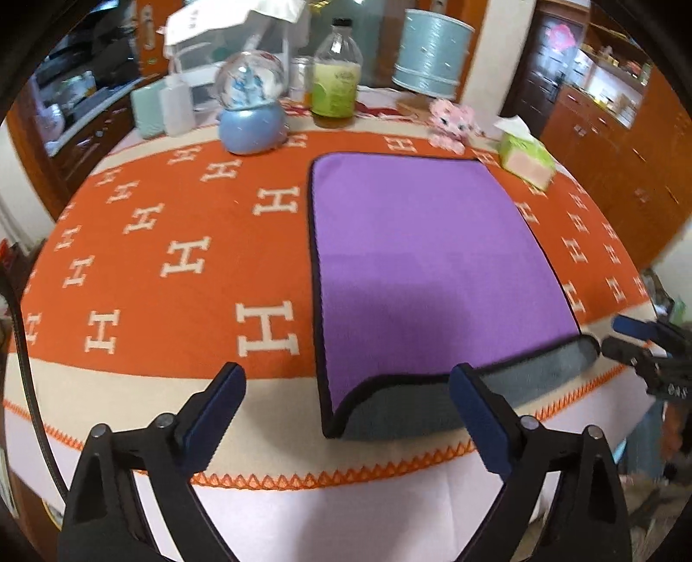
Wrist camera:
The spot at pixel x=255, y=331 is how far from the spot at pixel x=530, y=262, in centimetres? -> Approximately 30.1 cm.
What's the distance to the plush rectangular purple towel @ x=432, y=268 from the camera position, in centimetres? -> I'd say 23.5 cm.
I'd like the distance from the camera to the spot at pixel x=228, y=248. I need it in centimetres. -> Close to 23.2 cm.
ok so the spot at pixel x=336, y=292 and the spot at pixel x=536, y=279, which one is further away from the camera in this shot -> The spot at pixel x=536, y=279, I'd say.
